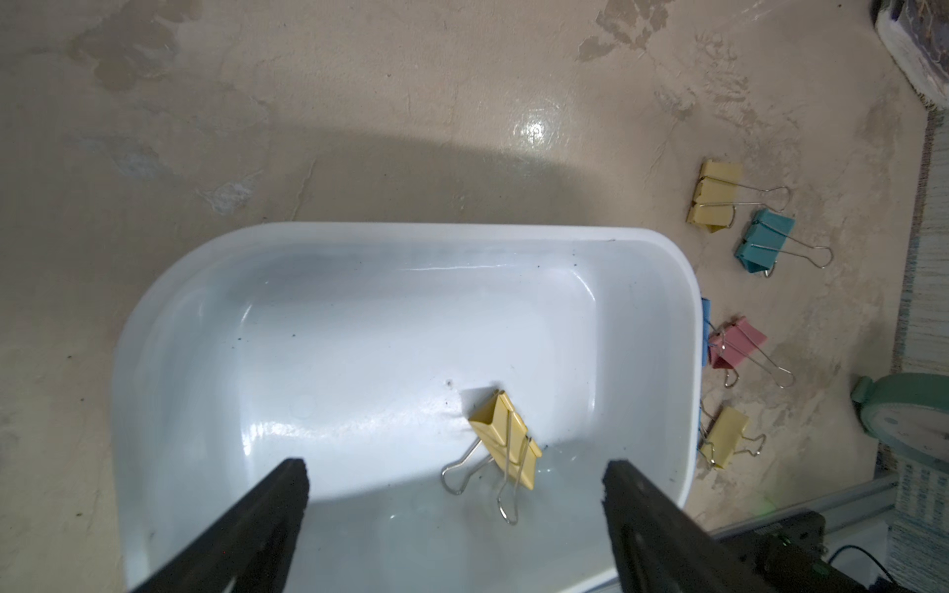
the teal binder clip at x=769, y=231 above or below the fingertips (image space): above
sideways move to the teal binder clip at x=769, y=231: 28 centimeters to the right
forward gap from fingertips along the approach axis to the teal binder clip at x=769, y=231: 23 centimeters
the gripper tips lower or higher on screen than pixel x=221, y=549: higher
